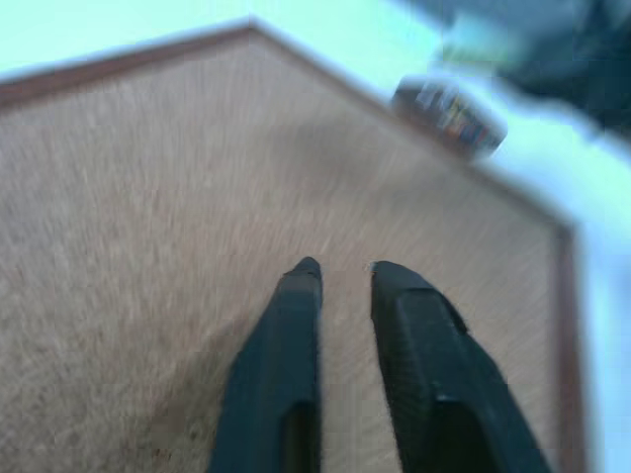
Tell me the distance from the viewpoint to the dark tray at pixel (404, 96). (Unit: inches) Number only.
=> 13.8
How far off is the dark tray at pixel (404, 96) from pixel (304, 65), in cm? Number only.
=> 9.2
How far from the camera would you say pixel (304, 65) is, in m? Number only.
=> 0.322
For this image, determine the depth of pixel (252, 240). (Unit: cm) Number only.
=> 17.3
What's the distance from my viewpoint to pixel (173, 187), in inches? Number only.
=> 6.9
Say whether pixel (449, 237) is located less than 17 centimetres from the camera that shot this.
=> No
